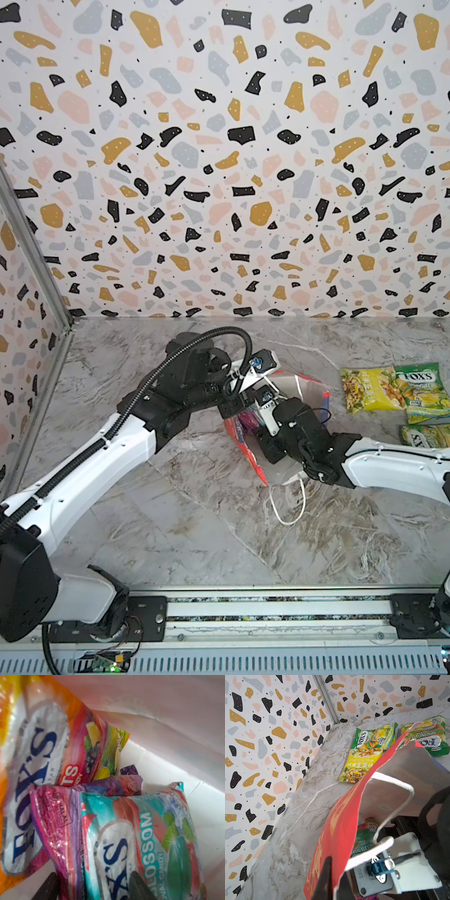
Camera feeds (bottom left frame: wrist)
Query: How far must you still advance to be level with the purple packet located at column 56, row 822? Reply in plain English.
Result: The axial distance from the jaws to the purple packet located at column 56, row 822 is 0.6 cm.
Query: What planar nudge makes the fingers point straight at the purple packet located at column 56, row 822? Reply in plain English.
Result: Depth aside, aligning with the purple packet located at column 56, row 822 needs a move of 2.0 cm to the left and 3.9 cm up.
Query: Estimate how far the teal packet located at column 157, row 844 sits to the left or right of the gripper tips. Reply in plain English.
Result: Laterally, the teal packet located at column 157, row 844 lies away from the gripper tips by 4.8 cm to the right.
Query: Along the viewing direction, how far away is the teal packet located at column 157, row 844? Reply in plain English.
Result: From the lens, the teal packet located at column 157, row 844 is about 10.3 cm away.
